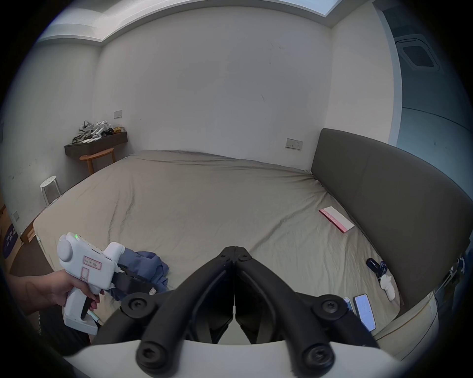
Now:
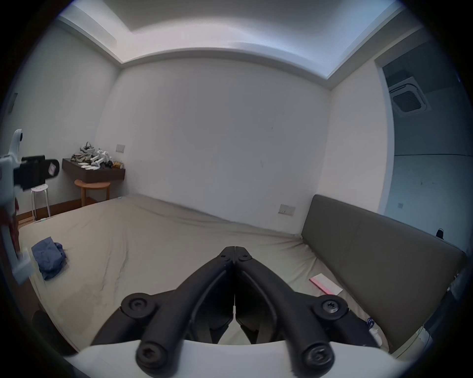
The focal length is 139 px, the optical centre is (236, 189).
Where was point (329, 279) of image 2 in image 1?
[339, 213]
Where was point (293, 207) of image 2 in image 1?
[301, 141]
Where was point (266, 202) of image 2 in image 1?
[272, 137]
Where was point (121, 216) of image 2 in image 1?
[128, 170]
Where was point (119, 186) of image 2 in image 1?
[124, 148]
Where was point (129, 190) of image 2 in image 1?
[134, 149]
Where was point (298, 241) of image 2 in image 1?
[307, 175]
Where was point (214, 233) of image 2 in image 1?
[220, 169]
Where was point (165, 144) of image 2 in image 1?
[161, 96]
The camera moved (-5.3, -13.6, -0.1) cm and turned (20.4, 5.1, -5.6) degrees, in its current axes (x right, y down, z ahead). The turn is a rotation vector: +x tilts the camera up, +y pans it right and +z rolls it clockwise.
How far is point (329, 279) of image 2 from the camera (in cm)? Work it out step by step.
Match in image 1: (339, 213)
Lens distortion: too large to triangulate
Depth by eye ≈ 67.3 cm
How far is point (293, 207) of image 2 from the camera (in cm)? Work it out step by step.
Match in image 1: (301, 141)
Lens distortion: too large to triangulate
Depth by eye ≈ 142.8 cm
